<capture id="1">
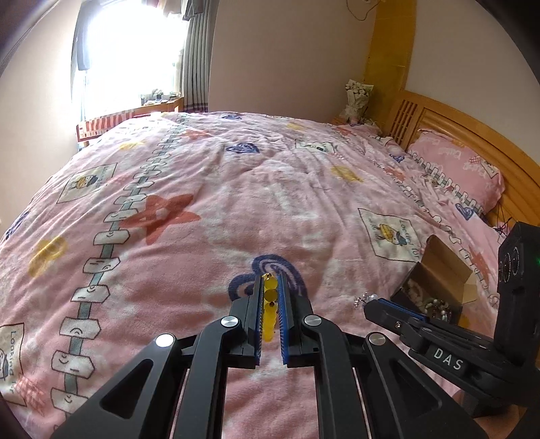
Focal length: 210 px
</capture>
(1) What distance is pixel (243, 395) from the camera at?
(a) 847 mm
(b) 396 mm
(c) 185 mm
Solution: c
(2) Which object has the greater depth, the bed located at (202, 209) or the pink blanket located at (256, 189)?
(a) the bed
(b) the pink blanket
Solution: b
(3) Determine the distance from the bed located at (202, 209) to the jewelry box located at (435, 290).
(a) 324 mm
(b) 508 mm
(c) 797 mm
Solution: b
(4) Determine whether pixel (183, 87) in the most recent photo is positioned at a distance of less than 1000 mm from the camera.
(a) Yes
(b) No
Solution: b
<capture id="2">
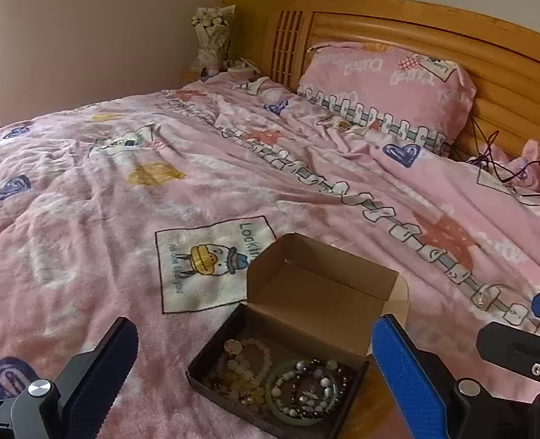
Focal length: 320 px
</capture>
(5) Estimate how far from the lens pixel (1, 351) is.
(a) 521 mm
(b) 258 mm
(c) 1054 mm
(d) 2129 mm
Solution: b
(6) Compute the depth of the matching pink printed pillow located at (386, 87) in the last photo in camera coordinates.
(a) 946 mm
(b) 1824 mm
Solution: a
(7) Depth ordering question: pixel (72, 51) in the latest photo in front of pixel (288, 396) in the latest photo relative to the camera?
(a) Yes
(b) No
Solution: b
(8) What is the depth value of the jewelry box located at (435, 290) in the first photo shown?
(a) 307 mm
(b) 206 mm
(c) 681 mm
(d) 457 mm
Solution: a
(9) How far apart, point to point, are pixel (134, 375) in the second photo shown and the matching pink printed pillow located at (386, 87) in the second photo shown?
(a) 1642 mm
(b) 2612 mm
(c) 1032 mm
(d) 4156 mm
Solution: c
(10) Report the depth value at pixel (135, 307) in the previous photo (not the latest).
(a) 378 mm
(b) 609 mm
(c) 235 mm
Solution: c
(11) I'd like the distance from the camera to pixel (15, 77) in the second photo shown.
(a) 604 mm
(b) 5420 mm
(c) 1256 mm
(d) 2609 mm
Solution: c
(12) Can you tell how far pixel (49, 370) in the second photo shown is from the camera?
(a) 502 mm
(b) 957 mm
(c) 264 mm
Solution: c
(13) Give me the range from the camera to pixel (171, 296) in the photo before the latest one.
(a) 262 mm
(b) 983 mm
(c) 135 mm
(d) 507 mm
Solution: a
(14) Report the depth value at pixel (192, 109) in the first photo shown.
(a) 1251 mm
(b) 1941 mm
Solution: b
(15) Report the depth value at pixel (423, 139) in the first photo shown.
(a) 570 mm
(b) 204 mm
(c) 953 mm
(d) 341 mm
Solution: c
